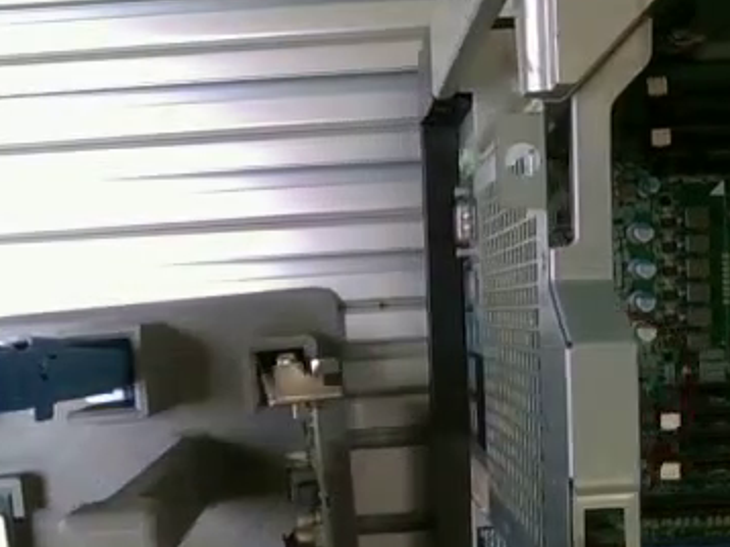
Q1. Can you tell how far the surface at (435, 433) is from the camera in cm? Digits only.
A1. 34.1

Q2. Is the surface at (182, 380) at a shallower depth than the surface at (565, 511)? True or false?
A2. False

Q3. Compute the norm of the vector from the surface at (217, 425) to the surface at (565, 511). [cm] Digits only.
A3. 18.8

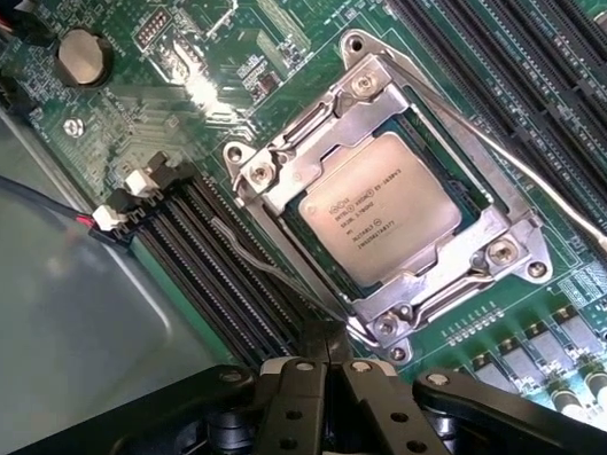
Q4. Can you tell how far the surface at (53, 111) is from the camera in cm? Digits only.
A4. 18.1

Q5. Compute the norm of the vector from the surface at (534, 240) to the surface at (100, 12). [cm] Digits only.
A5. 17.6

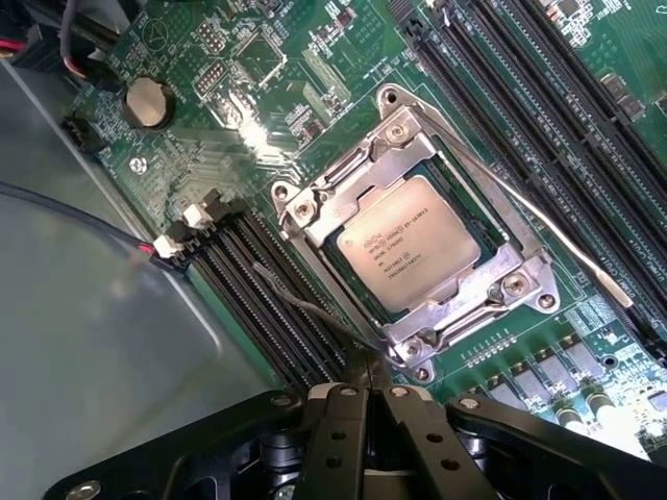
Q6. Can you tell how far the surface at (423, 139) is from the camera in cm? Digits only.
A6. 14.4

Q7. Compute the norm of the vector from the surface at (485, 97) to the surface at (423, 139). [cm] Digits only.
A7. 2.5

